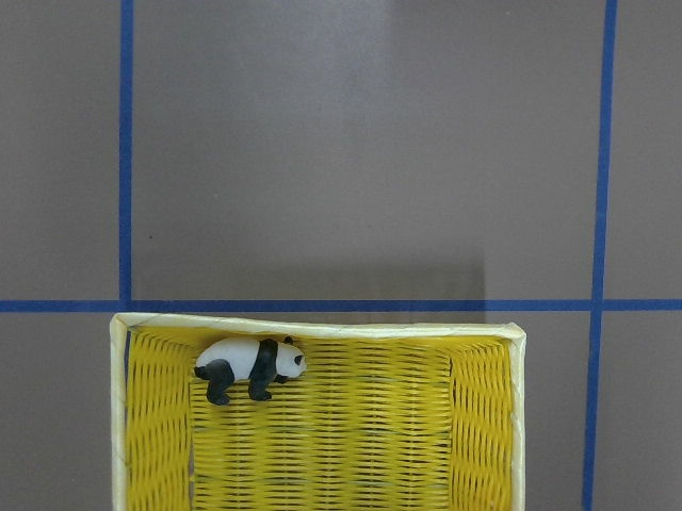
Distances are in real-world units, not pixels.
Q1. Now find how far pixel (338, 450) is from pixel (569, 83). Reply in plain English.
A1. Going straight from pixel (569, 83) to pixel (338, 450) covers 37.0cm.

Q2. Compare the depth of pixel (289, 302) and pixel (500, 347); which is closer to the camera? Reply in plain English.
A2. From the camera's viewpoint, the closer of pixel (289, 302) and pixel (500, 347) is pixel (500, 347).

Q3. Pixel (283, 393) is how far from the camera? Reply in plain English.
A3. The picture puts pixel (283, 393) at a depth of 41.1cm.

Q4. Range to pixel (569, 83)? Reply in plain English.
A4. Seen from the camera, pixel (569, 83) lies at a depth of 42.1cm.

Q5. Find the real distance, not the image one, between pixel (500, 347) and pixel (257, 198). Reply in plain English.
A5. Straight-line distance, pixel (500, 347) to pixel (257, 198): 22.4cm.

